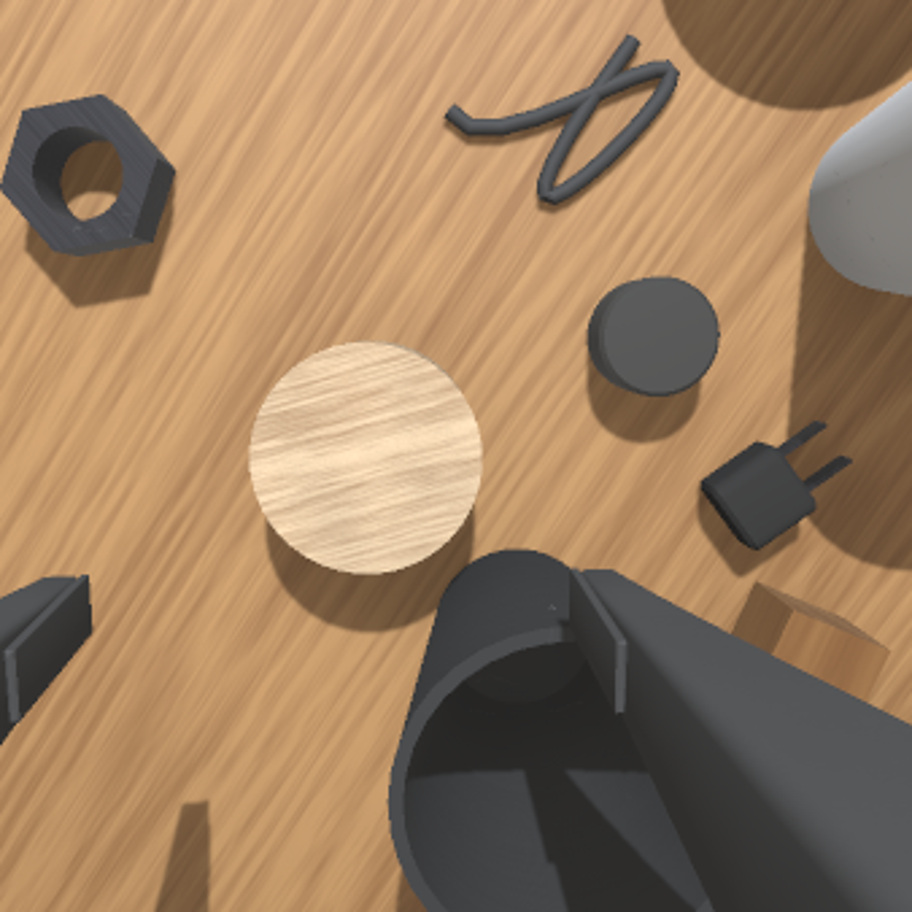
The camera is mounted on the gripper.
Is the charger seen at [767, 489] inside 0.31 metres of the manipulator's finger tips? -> yes
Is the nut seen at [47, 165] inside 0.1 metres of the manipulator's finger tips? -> no
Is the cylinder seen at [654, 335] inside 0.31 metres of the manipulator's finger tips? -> yes
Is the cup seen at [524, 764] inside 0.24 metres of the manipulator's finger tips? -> yes
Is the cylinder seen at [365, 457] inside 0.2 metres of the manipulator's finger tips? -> yes
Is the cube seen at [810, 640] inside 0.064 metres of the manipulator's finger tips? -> no
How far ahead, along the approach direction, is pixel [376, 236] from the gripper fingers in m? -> 0.120 metres
